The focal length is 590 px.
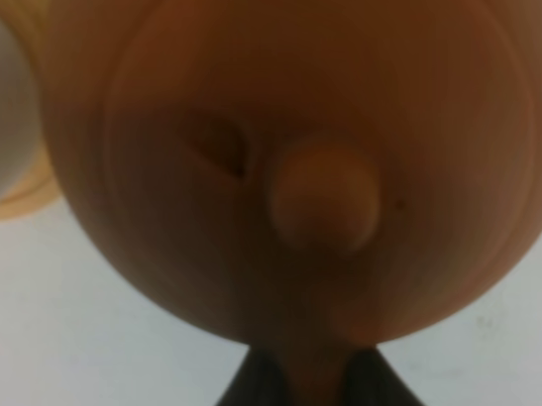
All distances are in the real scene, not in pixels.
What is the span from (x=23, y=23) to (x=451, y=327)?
14.6 cm

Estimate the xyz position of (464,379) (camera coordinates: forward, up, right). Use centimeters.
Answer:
(19.4, -5.8, 6.3)

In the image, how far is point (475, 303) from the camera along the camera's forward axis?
179 millimetres

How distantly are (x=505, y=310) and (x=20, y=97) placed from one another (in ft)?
0.479

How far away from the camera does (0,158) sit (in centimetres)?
13.6

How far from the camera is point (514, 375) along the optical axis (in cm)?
19.2

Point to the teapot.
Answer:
(313, 153)

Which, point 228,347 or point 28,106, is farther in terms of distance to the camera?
point 228,347

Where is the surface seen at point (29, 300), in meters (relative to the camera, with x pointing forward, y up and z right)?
(0.197, -0.032, -0.079)

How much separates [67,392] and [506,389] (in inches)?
5.97

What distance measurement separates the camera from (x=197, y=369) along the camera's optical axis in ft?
0.672

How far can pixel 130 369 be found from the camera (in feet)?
0.682

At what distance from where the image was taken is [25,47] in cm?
14.5

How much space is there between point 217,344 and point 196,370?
1.5 cm

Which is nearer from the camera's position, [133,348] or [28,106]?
[28,106]

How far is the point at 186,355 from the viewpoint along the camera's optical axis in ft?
0.663

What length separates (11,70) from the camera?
139mm
